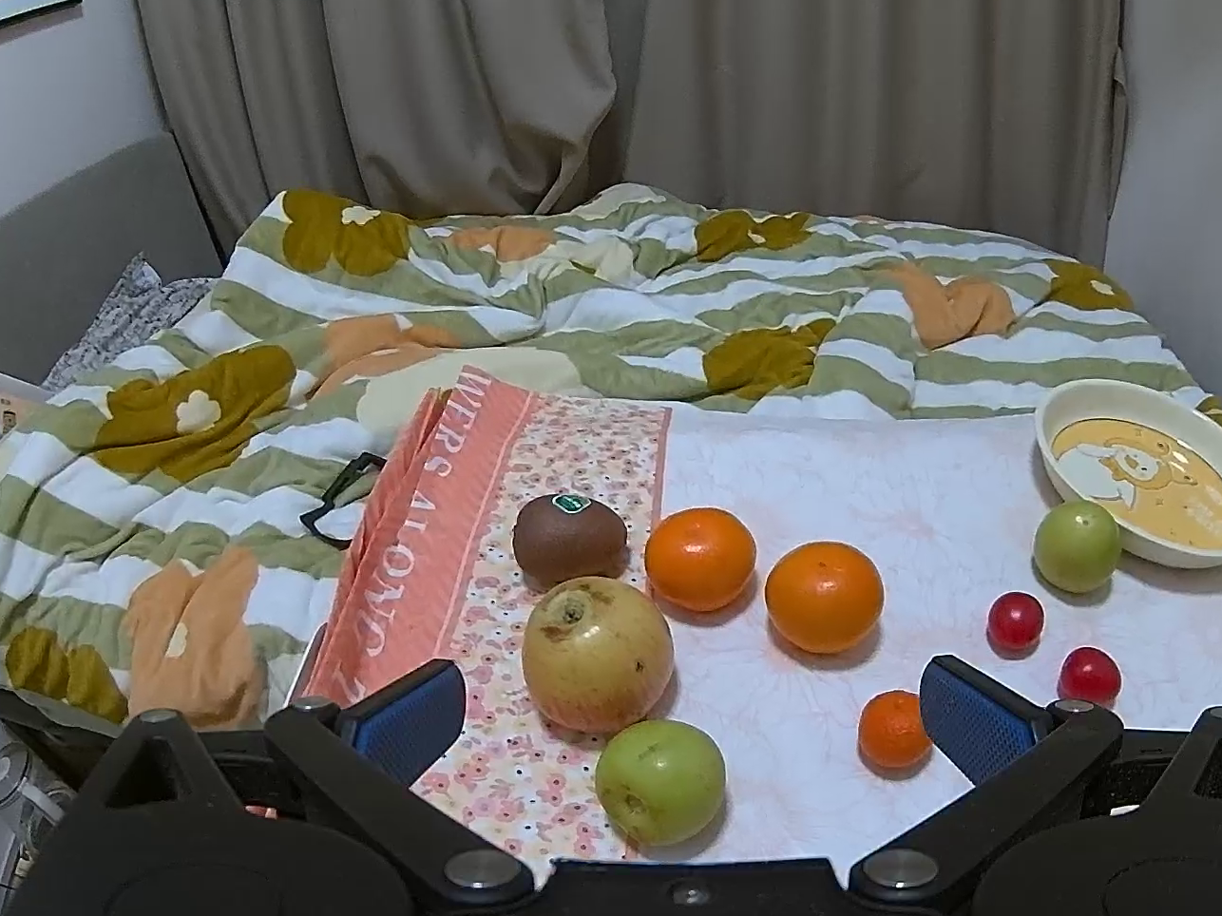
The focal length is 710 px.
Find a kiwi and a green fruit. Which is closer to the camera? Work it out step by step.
Kiwi: pixel (566, 533), depth ~ 38.4 cm
Green fruit: pixel (661, 773), depth ~ 26.5 cm
Comparison: 26.5 < 38.4
Closer: green fruit
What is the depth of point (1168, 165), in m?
1.05
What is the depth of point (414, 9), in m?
1.07
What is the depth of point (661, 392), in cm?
88.4
